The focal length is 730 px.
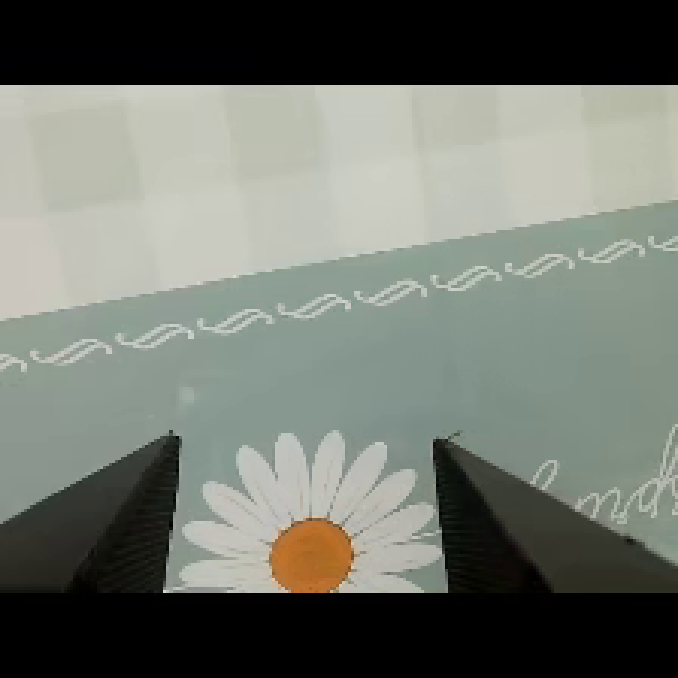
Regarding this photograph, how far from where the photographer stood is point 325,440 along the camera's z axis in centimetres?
32.6

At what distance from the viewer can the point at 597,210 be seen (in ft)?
1.087

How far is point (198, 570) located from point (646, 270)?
0.248 m

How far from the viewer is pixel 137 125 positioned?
0.297m

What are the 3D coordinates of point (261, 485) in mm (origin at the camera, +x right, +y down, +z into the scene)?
(-24, 60, 324)

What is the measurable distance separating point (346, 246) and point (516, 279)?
8.0 centimetres

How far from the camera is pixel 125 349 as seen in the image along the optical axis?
0.309 metres

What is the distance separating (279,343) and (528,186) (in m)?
0.131

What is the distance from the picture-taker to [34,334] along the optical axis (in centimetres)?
30.3

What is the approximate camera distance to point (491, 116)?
31.8cm

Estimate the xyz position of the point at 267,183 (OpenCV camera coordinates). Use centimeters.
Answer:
(-2.0, -7.1, 30.8)

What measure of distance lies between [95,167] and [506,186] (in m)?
0.177

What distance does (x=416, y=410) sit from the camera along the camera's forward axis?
1.083 ft

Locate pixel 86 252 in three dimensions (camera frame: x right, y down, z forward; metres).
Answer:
(-0.095, -0.041, 0.301)

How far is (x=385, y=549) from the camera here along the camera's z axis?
33.7 cm

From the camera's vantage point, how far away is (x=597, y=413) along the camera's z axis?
1.129 feet

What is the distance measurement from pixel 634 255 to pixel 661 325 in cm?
3.6

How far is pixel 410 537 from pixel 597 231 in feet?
0.542
